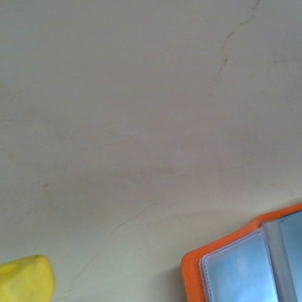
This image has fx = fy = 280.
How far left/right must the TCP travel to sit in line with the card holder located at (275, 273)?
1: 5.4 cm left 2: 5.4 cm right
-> 2
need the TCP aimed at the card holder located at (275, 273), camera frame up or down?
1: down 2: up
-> 1
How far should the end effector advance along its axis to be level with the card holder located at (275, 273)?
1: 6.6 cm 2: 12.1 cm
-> 1
